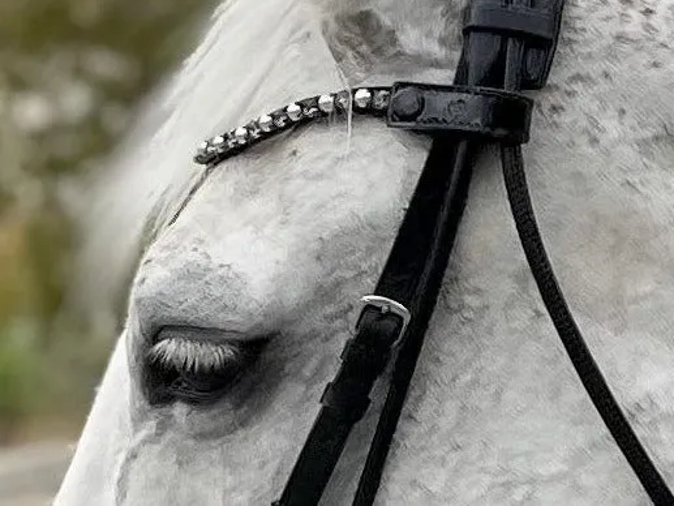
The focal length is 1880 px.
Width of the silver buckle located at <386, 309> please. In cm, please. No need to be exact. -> I'd put it at 2 centimetres.
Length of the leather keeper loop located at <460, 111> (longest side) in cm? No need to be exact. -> 6 centimetres.
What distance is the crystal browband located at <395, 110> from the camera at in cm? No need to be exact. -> Estimated at 82 centimetres.
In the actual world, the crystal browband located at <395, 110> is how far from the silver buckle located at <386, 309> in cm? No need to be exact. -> Straight line: 9 centimetres.
